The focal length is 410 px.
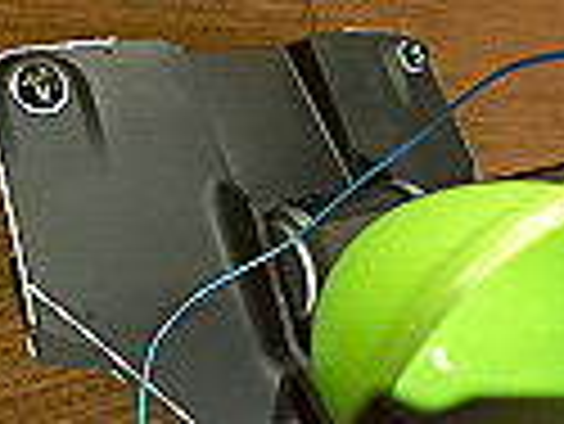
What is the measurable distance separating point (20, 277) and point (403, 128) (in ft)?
1.77

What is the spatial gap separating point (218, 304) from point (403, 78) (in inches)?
18.38

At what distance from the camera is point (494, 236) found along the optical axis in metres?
0.11

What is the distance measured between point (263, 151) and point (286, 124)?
0.06 metres

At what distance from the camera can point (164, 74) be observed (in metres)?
0.48

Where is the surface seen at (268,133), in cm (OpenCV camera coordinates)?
(-1.9, -10.8, 55.9)

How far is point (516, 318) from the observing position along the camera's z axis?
0.15m

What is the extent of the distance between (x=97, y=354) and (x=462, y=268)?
1.293 feet

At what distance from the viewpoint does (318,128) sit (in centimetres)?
60.1

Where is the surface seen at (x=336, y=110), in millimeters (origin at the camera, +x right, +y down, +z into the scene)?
(75, -143, 586)

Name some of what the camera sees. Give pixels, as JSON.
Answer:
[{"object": "lime-green bowl", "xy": [476, 299]}]

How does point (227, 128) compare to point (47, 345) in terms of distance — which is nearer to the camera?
point (47, 345)

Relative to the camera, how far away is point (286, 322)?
413 millimetres

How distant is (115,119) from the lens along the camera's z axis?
1.430ft

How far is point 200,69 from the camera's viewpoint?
0.55 meters

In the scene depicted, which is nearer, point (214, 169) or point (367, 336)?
point (367, 336)

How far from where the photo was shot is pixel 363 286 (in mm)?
126

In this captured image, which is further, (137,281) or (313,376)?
(137,281)
